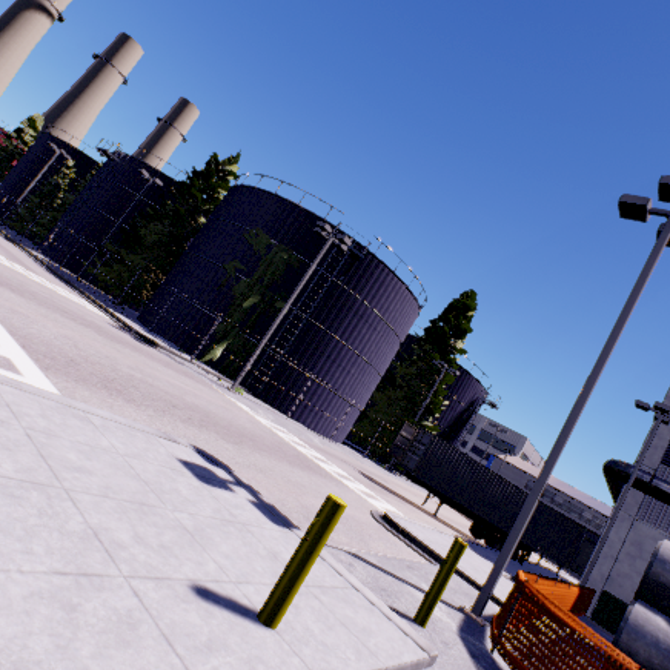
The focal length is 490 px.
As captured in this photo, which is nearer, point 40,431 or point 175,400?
point 40,431

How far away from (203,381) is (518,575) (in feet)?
57.9

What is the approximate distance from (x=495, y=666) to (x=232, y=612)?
5.44m

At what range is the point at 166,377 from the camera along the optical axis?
17804 millimetres

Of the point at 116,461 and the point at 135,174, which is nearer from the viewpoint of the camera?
the point at 116,461

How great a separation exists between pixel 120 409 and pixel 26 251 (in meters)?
33.0

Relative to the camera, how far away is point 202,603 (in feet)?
13.6

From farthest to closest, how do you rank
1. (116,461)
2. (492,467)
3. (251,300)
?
1. (492,467)
2. (251,300)
3. (116,461)

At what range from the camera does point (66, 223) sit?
157 ft

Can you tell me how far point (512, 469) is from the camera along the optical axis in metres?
71.6

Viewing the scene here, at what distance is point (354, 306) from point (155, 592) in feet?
97.7

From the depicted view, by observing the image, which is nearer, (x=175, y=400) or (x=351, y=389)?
(x=175, y=400)

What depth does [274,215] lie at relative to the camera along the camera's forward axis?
33176 mm

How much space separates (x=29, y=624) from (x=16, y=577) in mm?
420

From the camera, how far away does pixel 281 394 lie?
32.0 metres

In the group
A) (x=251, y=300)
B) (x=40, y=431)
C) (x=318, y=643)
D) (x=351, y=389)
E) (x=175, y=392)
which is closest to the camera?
(x=318, y=643)

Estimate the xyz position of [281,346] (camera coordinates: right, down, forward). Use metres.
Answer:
(-3.33, 0.64, 31.83)

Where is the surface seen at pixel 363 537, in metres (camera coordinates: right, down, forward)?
(0.69, 4.65, 11.58)

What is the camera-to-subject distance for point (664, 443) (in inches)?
934

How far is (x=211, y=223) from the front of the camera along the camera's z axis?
36.3 metres

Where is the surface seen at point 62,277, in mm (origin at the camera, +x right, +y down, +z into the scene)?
(-17143, -3753, 31987)

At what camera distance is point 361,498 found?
17.4 meters

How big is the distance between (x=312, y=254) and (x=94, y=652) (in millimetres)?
30278
